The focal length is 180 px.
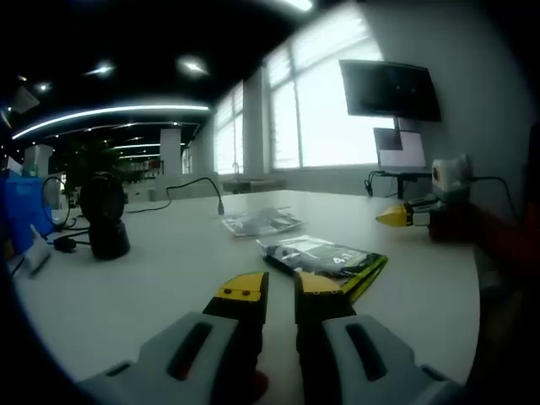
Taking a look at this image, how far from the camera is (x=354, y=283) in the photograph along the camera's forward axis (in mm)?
150

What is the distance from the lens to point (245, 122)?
2784mm

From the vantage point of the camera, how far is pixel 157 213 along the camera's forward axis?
61.7cm

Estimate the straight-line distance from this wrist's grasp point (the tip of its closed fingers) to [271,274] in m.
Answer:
0.090

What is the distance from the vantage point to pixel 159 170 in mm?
4273

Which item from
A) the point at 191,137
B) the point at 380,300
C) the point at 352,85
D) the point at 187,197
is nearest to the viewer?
the point at 380,300

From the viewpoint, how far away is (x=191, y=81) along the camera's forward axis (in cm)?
265.8

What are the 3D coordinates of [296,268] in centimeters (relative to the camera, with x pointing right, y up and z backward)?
(2.4, -8.2, -18.8)

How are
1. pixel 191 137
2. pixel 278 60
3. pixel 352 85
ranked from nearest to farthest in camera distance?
pixel 352 85 < pixel 278 60 < pixel 191 137

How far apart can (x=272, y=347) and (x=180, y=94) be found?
4.221 meters

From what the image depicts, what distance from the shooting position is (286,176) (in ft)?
7.241

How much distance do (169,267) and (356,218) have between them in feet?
1.434

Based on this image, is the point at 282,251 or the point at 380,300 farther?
the point at 282,251

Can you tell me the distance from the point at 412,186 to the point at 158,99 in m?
4.398

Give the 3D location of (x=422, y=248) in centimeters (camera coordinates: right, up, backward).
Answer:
(23.6, -8.5, -20.5)

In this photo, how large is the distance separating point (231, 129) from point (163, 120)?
217.8 cm

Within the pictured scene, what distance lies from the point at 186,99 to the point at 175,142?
1.665m

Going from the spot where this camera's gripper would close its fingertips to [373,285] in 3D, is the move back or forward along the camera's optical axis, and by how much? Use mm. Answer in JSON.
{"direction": "forward", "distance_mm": 28}

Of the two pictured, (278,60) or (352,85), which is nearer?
(352,85)

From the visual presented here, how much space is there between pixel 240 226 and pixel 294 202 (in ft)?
1.300

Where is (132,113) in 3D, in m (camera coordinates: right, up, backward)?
(-3.324, 1.909, -2.804)

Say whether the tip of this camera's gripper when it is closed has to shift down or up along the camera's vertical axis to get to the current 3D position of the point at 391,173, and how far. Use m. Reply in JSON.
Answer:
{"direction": "up", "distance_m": 0.156}

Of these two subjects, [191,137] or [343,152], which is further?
[191,137]

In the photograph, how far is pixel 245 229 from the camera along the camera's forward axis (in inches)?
15.08

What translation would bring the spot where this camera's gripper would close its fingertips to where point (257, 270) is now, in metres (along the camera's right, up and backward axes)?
(-0.020, -0.044, -0.089)

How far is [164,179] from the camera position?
1004 millimetres

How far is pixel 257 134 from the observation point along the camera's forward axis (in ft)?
8.276
